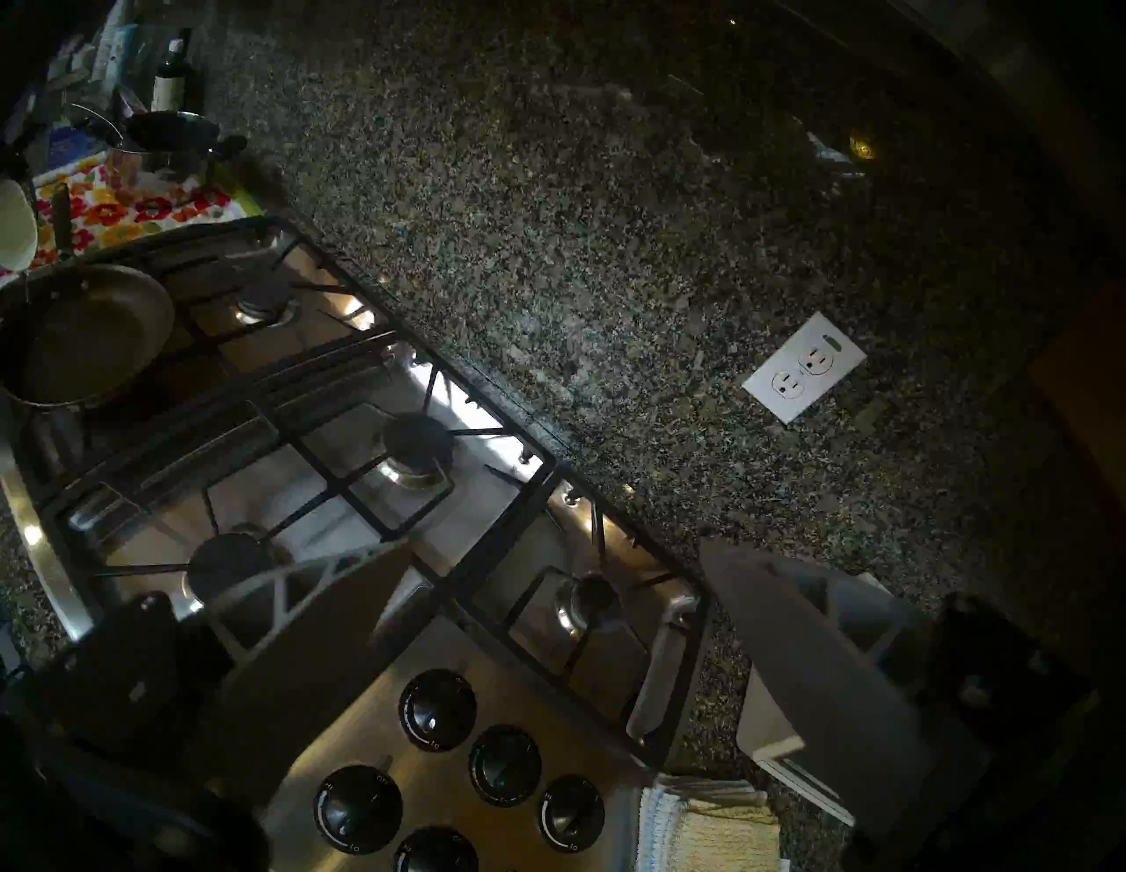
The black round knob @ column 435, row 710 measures 7 centimeters across.
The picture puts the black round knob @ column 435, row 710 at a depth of 34 centimeters.
